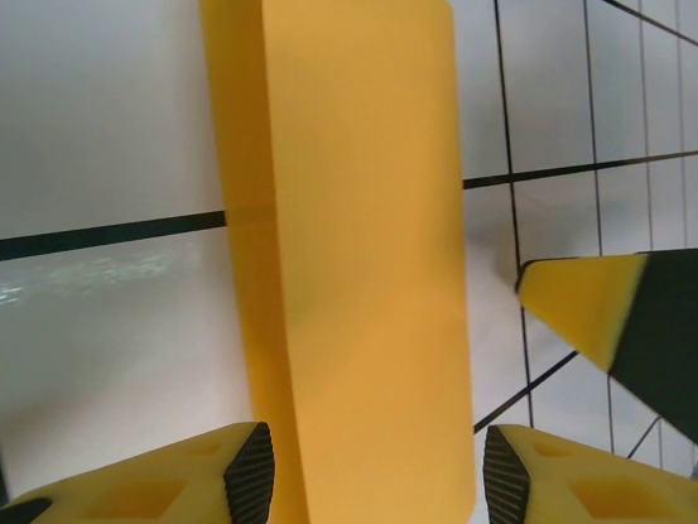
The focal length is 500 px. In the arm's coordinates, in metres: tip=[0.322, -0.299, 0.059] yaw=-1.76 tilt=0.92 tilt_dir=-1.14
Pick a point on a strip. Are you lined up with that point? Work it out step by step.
Strip: at (349, 262)
Where the gripper would land if lowered vertically: (235, 399)
Gap right in the image: about 0.028 m
Gap up in the image: about 0.036 m
Image right, in the arm's axes = (cos(yaw), sin(yaw)) = (cos(-1.76), sin(-1.76)) = (-0.188, -0.982)
Image up, in the arm's axes = (-sin(yaw), cos(yaw)) = (0.982, -0.188)
Move = gap right * image right + gap up * image up = 0.028 * (-0.188, -0.982) + 0.036 * (0.982, -0.188) = (0.030, -0.034) m
Goal = tip + move = (0.322, -0.299) + (0.030, -0.034) = (0.352, -0.333) m
Length of the move = sqrt(0.030^2 + (-0.034)^2) = 0.045 m
Lined up (within 0.02 m)? 0.045 >= 0.02, so no
